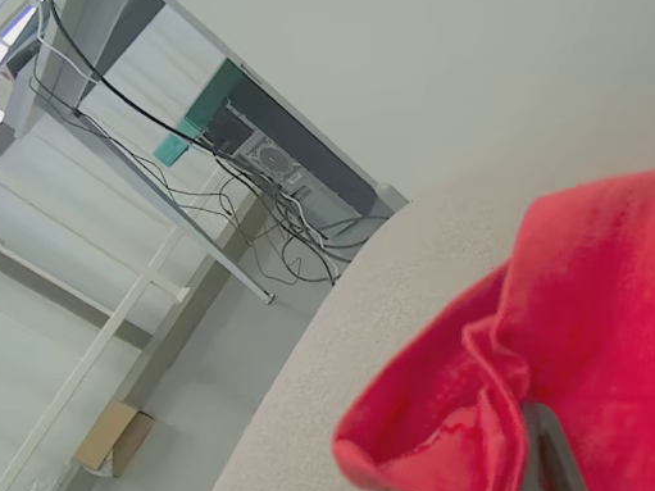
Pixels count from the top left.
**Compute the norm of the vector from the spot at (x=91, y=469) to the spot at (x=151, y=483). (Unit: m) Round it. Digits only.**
0.3

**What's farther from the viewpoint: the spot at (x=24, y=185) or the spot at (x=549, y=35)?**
spot at (x=24, y=185)

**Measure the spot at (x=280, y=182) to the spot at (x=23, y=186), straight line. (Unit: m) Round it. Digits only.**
1.2

